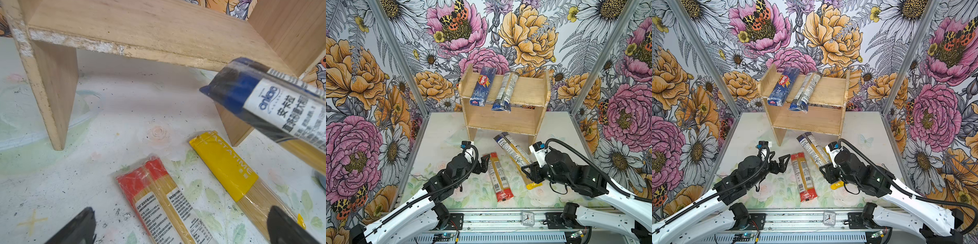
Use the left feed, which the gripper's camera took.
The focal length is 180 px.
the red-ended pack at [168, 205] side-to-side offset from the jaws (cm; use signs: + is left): 2.0
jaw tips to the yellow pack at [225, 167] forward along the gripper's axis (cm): 23.0
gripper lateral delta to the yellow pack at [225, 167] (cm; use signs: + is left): -9.5
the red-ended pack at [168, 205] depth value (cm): 28.9
